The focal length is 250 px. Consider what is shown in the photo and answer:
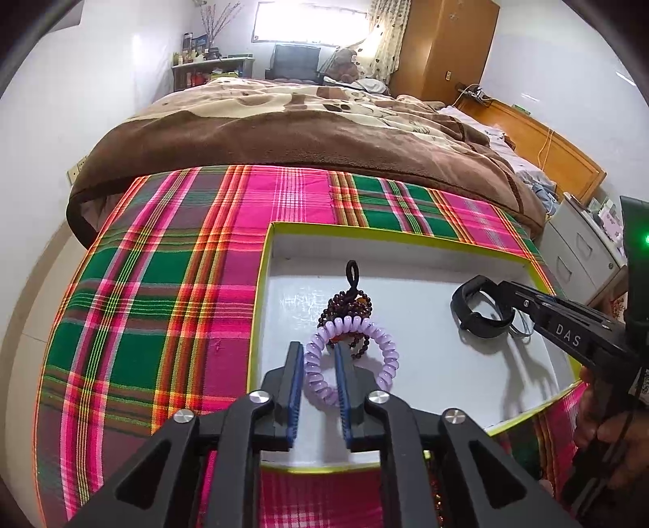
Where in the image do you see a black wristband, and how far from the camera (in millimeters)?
(478, 314), 159 millimeters

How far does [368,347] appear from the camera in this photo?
0.502ft

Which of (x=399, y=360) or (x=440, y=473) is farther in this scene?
(x=399, y=360)

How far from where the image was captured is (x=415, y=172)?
58.7cm

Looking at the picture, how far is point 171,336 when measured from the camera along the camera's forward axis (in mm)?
136

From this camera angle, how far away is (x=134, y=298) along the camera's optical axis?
14.6 cm

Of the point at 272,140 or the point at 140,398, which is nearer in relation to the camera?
the point at 140,398

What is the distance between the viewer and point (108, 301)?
137 mm

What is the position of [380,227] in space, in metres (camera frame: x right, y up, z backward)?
(0.058, 0.056, -0.238)

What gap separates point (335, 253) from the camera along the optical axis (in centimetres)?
19.0

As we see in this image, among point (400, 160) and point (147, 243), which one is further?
point (400, 160)

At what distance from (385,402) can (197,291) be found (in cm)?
14.4

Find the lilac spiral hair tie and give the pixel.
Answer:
[381, 340]

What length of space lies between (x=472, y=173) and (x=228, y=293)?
844 mm

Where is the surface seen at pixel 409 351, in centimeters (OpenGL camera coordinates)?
(5.9, -4.5, -15.6)

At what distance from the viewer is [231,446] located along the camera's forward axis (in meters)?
0.053

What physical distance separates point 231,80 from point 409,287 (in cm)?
163.3

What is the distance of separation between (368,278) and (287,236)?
0.227 feet

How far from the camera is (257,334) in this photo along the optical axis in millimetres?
121

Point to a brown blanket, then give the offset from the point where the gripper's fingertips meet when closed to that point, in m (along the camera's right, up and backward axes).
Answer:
[284,133], offset (-0.093, 0.409, -0.406)
